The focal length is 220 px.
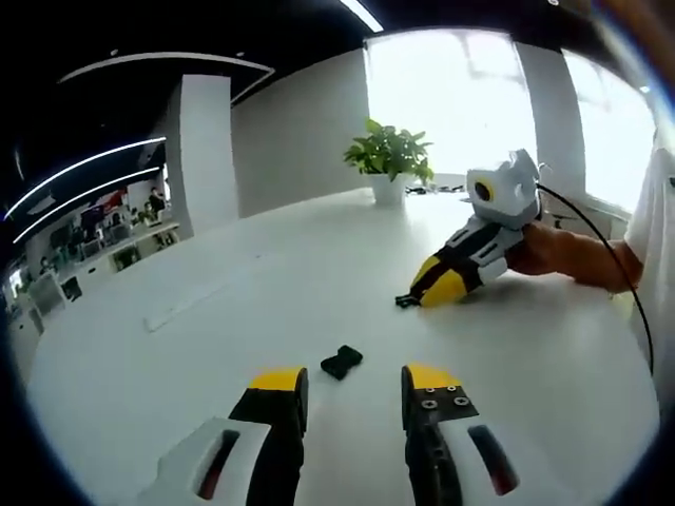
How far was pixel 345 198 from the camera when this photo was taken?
45.69 inches

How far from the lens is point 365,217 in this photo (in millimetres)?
668

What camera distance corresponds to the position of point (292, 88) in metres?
2.112

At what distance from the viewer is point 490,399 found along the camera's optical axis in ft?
0.371

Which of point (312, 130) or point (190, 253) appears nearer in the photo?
point (190, 253)

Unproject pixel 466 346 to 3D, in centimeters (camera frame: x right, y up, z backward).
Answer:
(10.4, -7.0, -16.7)

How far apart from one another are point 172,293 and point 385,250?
394 mm

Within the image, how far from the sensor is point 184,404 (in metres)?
0.120

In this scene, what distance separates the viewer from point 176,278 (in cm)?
36.1

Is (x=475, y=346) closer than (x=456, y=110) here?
Yes

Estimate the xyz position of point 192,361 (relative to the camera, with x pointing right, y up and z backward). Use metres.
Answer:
(-0.153, -0.094, -0.168)

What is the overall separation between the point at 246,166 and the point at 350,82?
1963mm

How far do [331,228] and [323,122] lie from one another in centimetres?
225.0

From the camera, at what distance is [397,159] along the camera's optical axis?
0.757m

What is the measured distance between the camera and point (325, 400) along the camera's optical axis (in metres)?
0.137

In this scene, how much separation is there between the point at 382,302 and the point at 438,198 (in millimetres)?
937

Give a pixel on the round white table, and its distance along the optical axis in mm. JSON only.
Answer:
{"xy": [210, 348], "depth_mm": 187}

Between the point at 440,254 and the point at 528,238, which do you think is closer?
the point at 528,238
